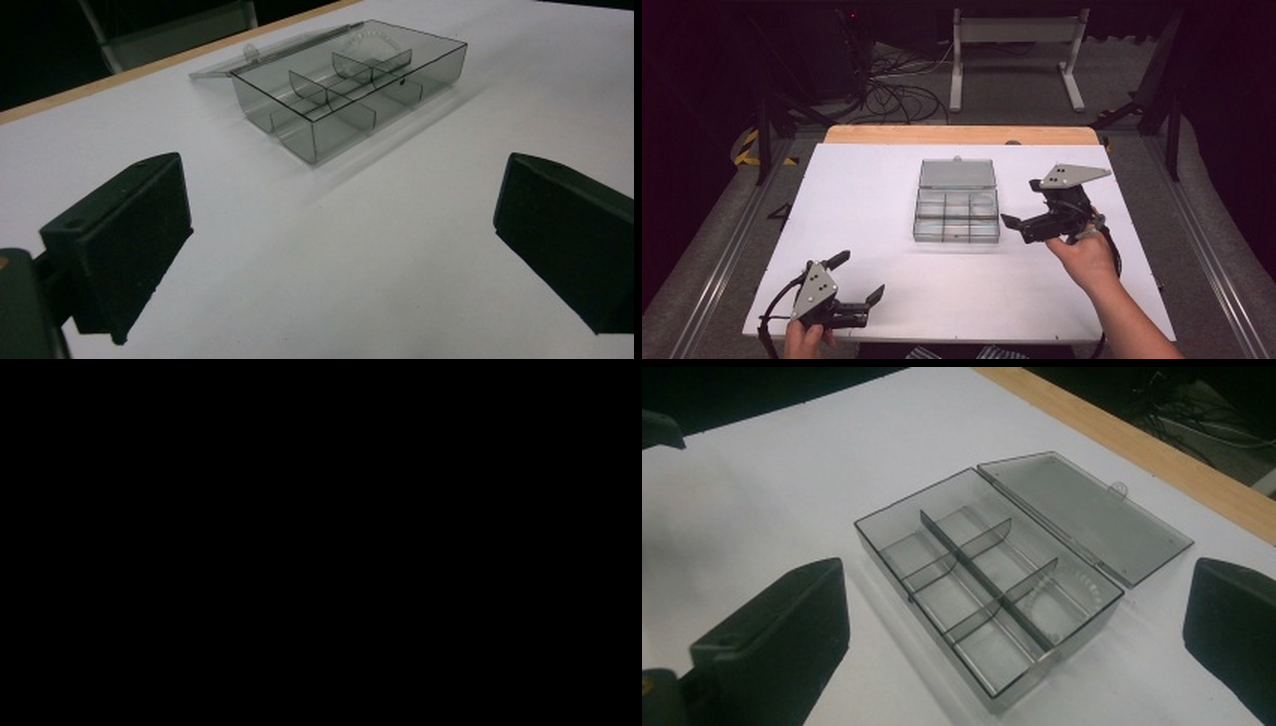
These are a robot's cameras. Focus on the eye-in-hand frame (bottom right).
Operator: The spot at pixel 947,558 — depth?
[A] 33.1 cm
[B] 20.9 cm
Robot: [A]
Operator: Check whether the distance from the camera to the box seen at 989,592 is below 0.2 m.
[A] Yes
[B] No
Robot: [B]
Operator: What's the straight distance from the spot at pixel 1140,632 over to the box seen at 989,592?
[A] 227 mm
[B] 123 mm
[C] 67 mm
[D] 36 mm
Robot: [B]
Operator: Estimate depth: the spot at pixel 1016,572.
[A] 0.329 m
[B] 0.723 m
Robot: [A]
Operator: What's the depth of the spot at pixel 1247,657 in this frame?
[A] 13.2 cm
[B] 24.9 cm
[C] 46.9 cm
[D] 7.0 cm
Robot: [D]
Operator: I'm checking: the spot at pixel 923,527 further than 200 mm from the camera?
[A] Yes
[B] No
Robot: [A]
